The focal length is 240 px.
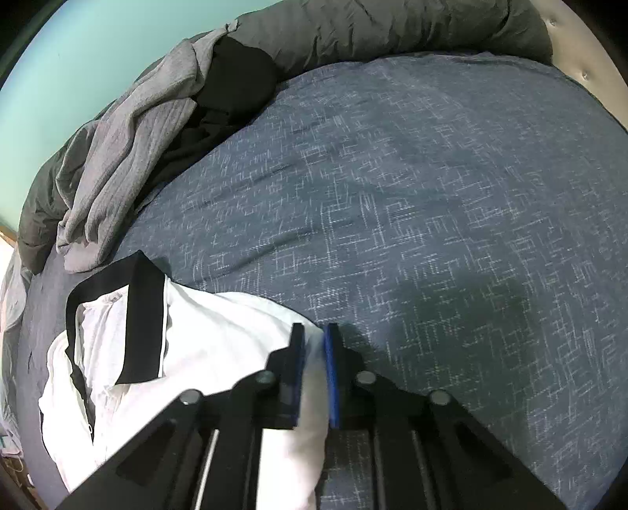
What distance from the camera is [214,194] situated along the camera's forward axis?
0.228 m

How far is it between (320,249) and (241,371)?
0.094 metres

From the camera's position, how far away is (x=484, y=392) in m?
0.092

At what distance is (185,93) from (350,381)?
443mm

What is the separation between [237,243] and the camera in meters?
0.187

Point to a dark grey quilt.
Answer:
(392, 28)

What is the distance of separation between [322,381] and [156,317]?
147mm

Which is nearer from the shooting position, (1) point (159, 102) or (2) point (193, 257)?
(2) point (193, 257)

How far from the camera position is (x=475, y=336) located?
0.108m

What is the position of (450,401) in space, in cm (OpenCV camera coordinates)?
(5.2, 5.1, 7.0)

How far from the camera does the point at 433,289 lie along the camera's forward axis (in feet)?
0.420

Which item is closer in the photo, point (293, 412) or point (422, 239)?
point (293, 412)

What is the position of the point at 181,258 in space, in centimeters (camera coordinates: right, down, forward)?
(-12.4, -0.8, 20.1)

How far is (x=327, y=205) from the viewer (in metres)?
0.178

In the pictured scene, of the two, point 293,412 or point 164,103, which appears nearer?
point 293,412

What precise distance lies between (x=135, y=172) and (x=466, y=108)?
0.441 m

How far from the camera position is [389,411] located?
68 millimetres

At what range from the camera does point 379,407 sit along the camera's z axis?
0.231 ft
